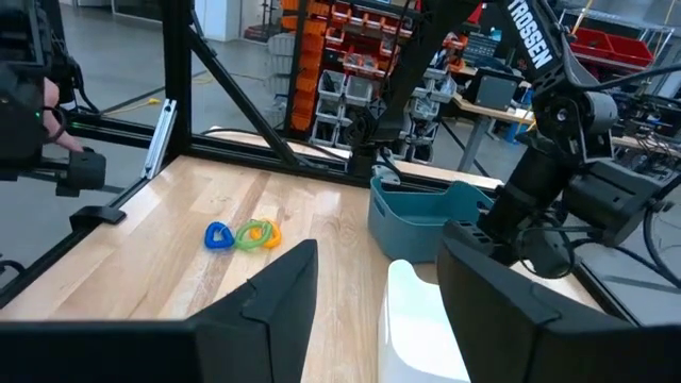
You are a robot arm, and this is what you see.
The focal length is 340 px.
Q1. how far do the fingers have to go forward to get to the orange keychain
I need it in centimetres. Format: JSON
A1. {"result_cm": 34.0}

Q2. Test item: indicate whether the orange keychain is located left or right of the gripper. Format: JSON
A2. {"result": "left"}

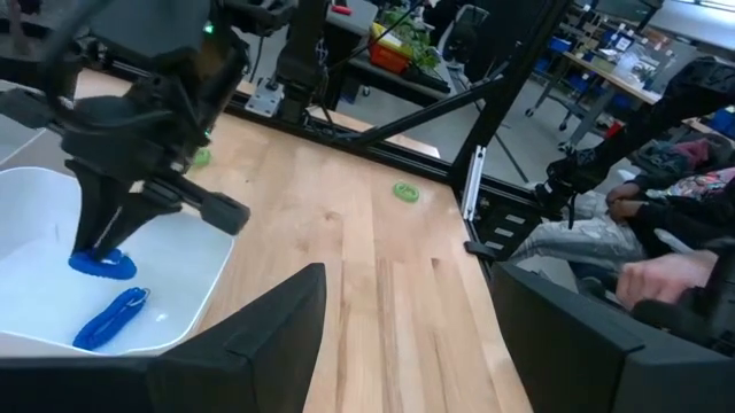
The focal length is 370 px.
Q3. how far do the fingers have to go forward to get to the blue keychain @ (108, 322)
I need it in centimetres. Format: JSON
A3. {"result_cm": 15.8}

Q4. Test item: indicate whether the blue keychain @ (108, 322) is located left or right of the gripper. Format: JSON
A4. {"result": "left"}

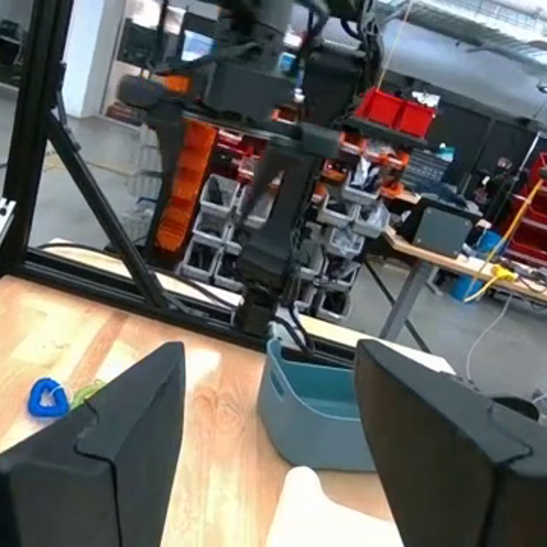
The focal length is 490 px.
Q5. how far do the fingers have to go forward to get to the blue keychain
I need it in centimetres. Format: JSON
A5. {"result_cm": 31.9}

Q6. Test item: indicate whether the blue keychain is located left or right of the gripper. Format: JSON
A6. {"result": "left"}

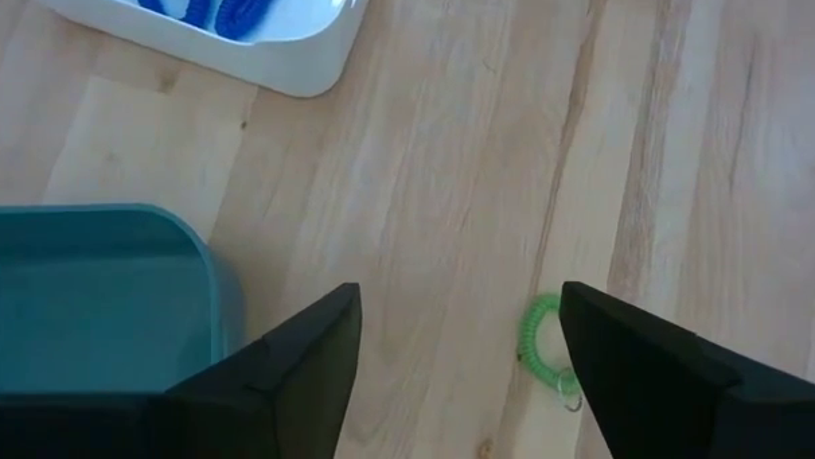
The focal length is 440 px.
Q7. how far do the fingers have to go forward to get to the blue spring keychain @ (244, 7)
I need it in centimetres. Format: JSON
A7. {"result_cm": 17.8}

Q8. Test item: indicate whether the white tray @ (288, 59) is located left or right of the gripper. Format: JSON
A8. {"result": "left"}

